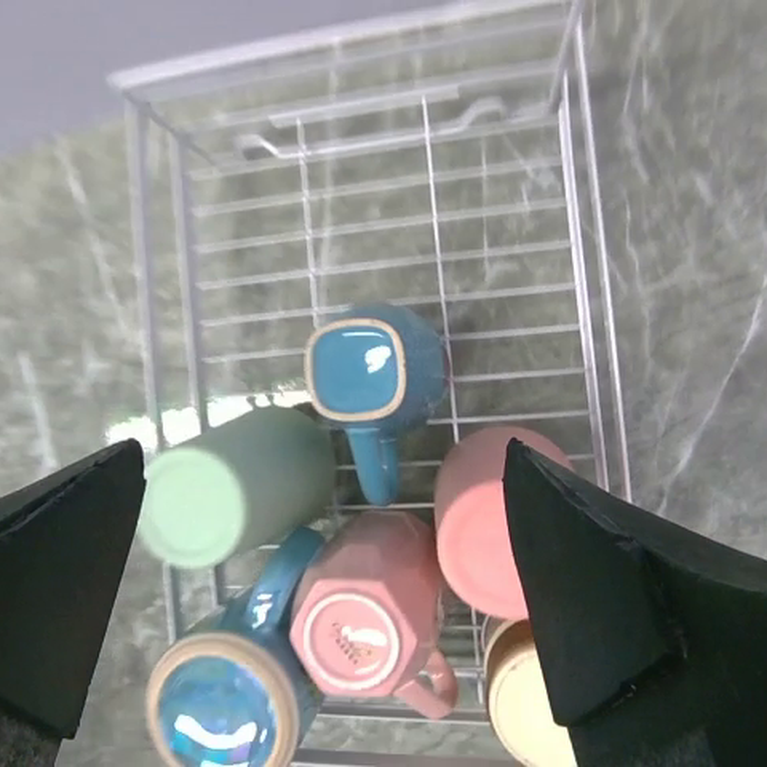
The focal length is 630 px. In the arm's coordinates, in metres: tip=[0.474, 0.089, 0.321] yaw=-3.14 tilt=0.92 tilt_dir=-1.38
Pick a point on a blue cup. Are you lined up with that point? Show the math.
Blue cup: pixel (377, 358)
Spot straight below the gripper: (425, 422)
Gap right in the image ≈ -0.017 m
Gap up in the image ≈ 0.033 m
Image right, in the arm's axes = (cos(yaw), sin(yaw)) = (cos(-3.14), sin(-3.14)) = (-1.000, -0.002)
Image up, in the arm's axes = (-sin(yaw), cos(yaw)) = (0.002, -1.000)
Move = gap right × image right + gap up × image up = -0.017 × (-1.000, -0.002) + 0.033 × (0.002, -1.000) = (0.017, -0.033) m
Goal = tip + move = (0.474, 0.089) + (0.017, -0.033) = (0.491, 0.056) m
Distance to move = √(0.017² + (-0.033)²) = 0.037 m
Lined up (within 0.02 m)? 0.037 ≥ 0.02, so no
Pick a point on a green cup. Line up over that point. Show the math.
Green cup: pixel (224, 494)
Spot straight below the gripper: (425, 422)
Gap right in the image ≈ -0.085 m
Gap up in the image ≈ -0.032 m
Image right, in the arm's axes = (cos(yaw), sin(yaw)) = (cos(-3.14), sin(-3.14)) = (-1.000, -0.002)
Image up, in the arm's axes = (-sin(yaw), cos(yaw)) = (0.002, -1.000)
Move = gap right × image right + gap up × image up = -0.085 × (-1.000, -0.002) + (-0.032) × (0.002, -1.000) = (0.085, 0.032) m
Goal = tip + move = (0.474, 0.089) + (0.085, 0.032) = (0.559, 0.121) m
Distance to move = √(0.085² + 0.032²) = 0.091 m
Lined up to begin with (within 0.02 m)? 0.091 ≥ 0.02, so no
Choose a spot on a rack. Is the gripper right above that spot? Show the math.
Rack: pixel (405, 160)
Spot straight below the gripper: (425, 422)
Gap right in the image ≈ -0.027 m
Gap up in the image ≈ 0.184 m
Image right, in the arm's axes = (cos(yaw), sin(yaw)) = (cos(-3.14), sin(-3.14)) = (-1.000, -0.002)
Image up, in the arm's axes = (-sin(yaw), cos(yaw)) = (0.002, -1.000)
Move = gap right × image right + gap up × image up = -0.027 × (-1.000, -0.002) + 0.184 × (0.002, -1.000) = (0.027, -0.184) m
Goal = tip + move = (0.474, 0.089) + (0.027, -0.184) = (0.501, -0.095) m
Distance to move = √(0.027² + (-0.184)²) = 0.186 m
Lined up (within 0.02 m)? 0.186 ≥ 0.02, so no
